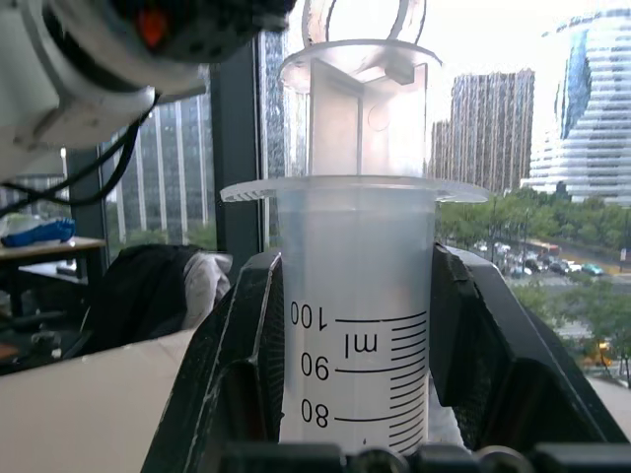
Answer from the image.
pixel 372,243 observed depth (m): 0.080
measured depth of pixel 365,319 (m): 0.080
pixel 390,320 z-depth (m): 0.081
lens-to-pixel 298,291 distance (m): 0.084
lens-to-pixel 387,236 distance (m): 0.080
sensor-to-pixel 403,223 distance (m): 0.080
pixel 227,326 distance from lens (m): 0.066
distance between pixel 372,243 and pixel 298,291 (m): 0.019
